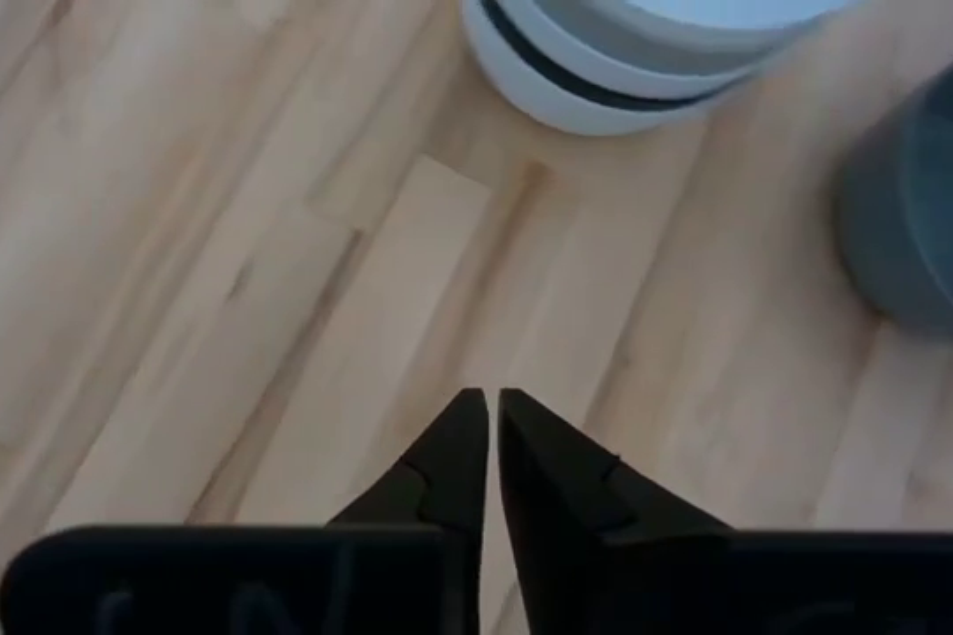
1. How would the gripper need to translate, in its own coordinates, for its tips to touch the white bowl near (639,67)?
Right: 6.2 centimeters, up: 7.3 centimeters, forward: 14.0 centimeters
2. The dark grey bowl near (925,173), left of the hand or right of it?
Right
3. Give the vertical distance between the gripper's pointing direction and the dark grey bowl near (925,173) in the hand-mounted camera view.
Up: 2.5 centimeters
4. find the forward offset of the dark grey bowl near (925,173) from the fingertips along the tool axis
24.8 centimeters
